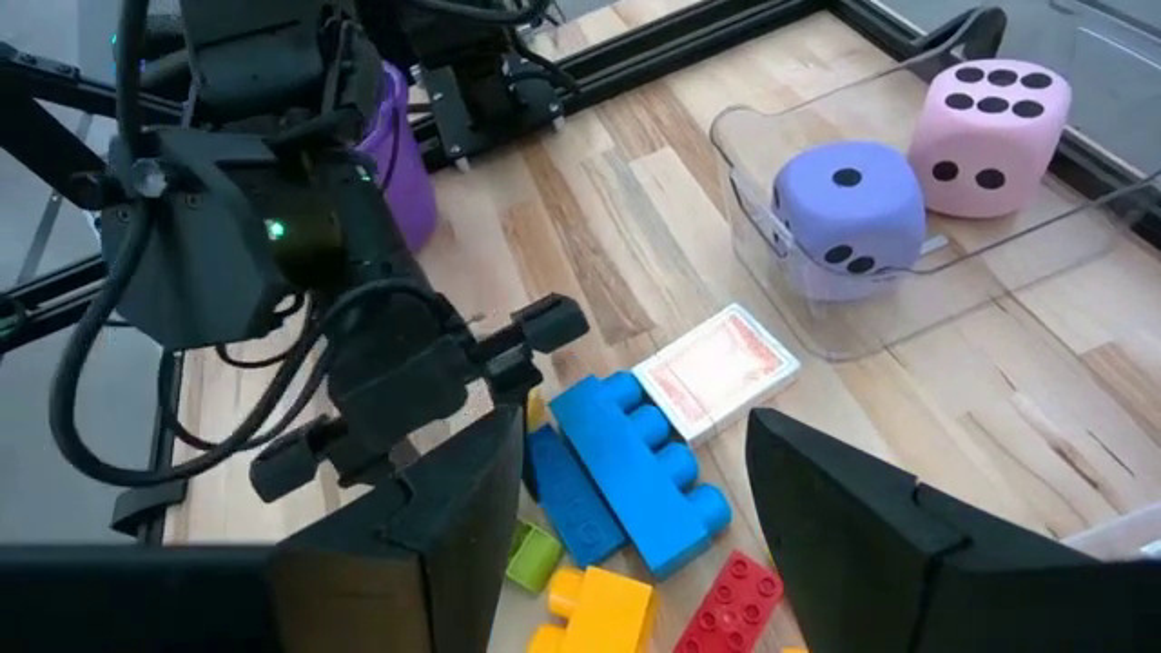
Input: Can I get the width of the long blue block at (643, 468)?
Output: 0.055 meters
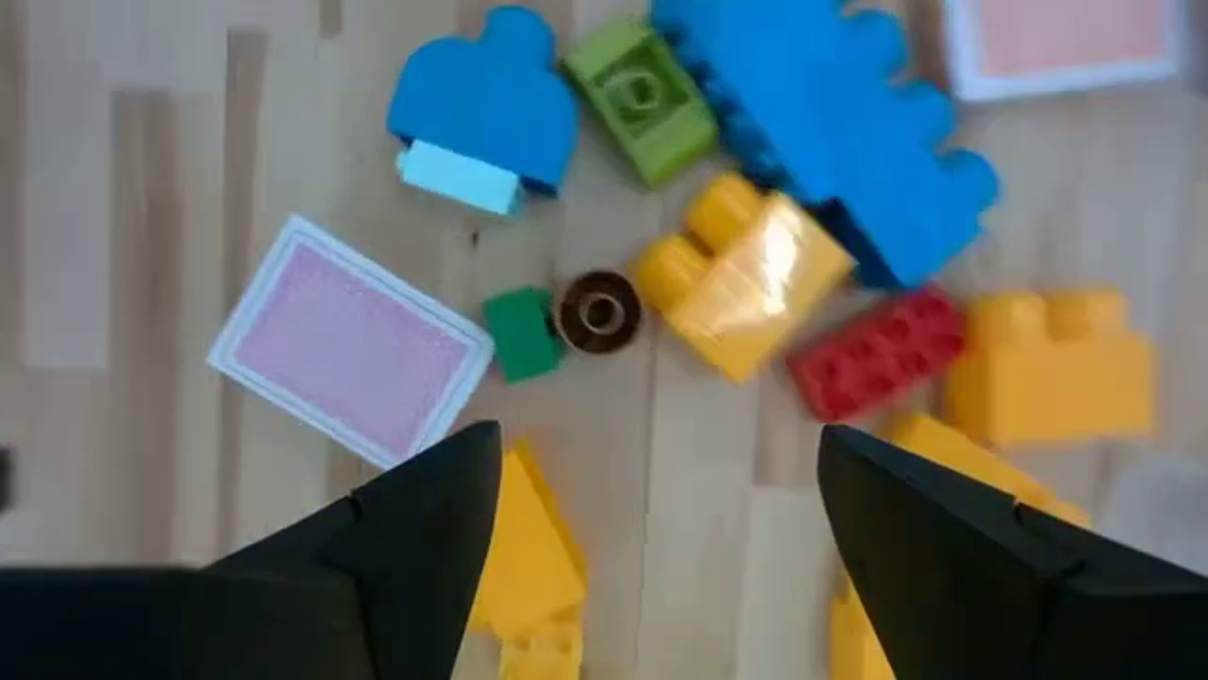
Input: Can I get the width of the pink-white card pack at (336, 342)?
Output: 0.064 meters
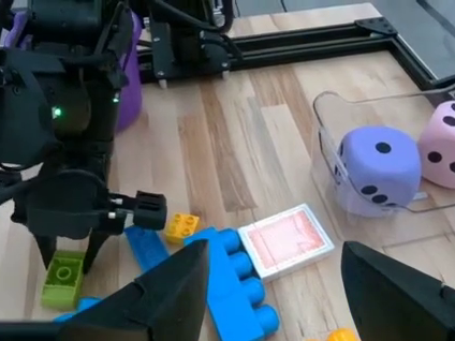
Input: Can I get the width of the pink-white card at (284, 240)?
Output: 0.088 meters
